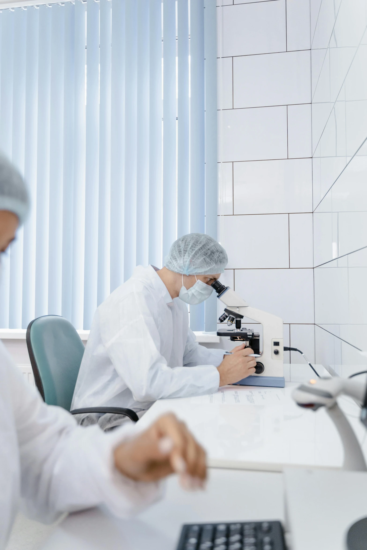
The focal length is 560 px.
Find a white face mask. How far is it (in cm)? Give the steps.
Pixel: (195, 292)
Edge pixels: (178, 296), (212, 288)
Apparent size = sqrt((212 - 178)^2 + (296 - 288)^2) = 35 px
True size ≈ 12.7 cm
Distance from the camera = focal length * true size / apparent size = 560 * 12.7 / 35 = 203.2 cm
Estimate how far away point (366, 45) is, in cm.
146.3
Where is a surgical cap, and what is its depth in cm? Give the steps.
Pixel: (196, 255)
Edge pixels: (166, 255), (227, 257)
Apparent size = sqrt((227 - 166)^2 + (257 - 255)^2) = 61 px
True size ≈ 21.6 cm
Distance from the camera = focal length * true size / apparent size = 560 * 21.6 / 61 = 198.3 cm
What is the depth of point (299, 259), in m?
2.46
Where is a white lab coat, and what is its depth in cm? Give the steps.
Pixel: (143, 349)
Edge pixels: (71, 407), (187, 310)
Apparent size = sqrt((187 - 71)^2 + (407 - 310)^2) = 151 px
True size ≈ 50.3 cm
Distance from the camera = focal length * true size / apparent size = 560 * 50.3 / 151 = 186.5 cm
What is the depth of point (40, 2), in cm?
273.8
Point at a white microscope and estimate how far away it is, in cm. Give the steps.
Pixel: (252, 339)
Edge pixels: (217, 280), (282, 387)
Apparent size = sqrt((282 - 217)^2 + (387 - 280)^2) = 125 px
True size ≈ 42.7 cm
Distance from the camera = focal length * true size / apparent size = 560 * 42.7 / 125 = 191.3 cm
